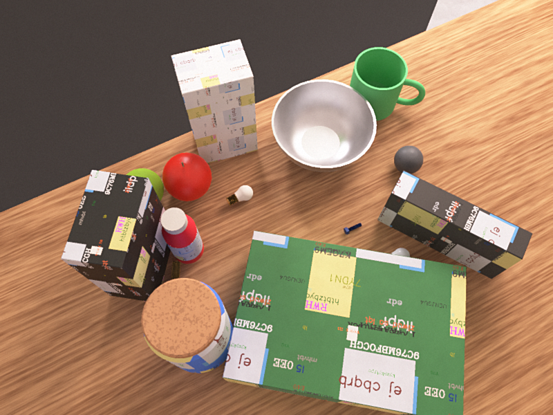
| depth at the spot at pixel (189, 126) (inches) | 53.8 |
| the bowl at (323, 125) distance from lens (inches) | 30.0 |
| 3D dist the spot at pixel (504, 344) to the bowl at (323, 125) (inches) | 16.0 |
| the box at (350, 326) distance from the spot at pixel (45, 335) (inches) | 15.7 |
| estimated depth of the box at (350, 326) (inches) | 23.0 |
